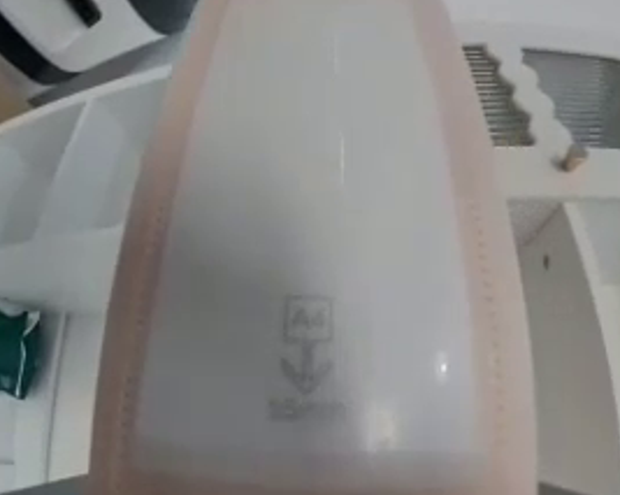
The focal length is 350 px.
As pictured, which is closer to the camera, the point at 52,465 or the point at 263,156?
the point at 263,156

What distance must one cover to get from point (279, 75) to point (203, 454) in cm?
9.0

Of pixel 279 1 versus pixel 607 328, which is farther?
pixel 607 328

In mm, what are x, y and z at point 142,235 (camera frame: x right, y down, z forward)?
(-37, -3, 74)

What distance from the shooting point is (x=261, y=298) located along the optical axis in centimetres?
6.7

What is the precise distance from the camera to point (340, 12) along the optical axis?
0.100 m

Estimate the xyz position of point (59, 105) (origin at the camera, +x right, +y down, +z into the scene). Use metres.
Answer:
(-0.402, -0.242, 0.491)

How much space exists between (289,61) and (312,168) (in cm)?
3.6

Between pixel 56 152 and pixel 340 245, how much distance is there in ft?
2.237

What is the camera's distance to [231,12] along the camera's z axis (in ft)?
0.340

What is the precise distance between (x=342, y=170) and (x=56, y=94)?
1187 millimetres

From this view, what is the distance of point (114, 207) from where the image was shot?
51.4cm

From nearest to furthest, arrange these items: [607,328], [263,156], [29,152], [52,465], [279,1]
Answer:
[263,156], [279,1], [607,328], [52,465], [29,152]

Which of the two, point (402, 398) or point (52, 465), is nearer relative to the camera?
point (402, 398)

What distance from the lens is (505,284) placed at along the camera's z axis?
0.222ft

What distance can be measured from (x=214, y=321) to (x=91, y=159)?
519 mm

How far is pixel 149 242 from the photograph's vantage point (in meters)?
0.073

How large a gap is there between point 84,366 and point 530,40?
0.840m

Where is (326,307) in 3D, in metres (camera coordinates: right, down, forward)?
(0.003, 0.011, 0.066)

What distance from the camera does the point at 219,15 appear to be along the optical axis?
10.4 cm

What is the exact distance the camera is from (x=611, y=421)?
0.196 meters

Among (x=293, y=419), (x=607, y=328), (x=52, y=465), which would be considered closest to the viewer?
(x=293, y=419)

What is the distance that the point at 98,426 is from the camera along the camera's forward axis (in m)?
0.058
